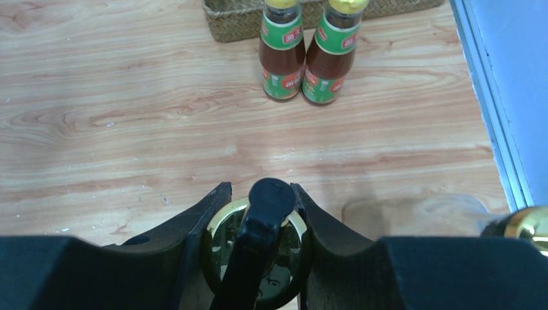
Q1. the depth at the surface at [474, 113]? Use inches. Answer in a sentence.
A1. The surface at [474, 113] has a depth from the camera of 15.0 inches.

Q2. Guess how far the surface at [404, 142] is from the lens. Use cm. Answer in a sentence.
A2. The range from the camera to the surface at [404, 142] is 37.6 centimeters.

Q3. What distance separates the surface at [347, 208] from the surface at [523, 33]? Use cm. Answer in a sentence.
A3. The Euclidean distance from the surface at [347, 208] to the surface at [523, 33] measures 35.0 centimeters.

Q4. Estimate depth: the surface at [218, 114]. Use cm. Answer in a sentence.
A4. The camera is separated from the surface at [218, 114] by 39.3 centimeters.

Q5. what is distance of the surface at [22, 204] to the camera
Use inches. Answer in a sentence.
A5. The surface at [22, 204] has a depth from the camera of 14.8 inches.

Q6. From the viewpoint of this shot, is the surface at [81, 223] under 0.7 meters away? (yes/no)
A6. yes

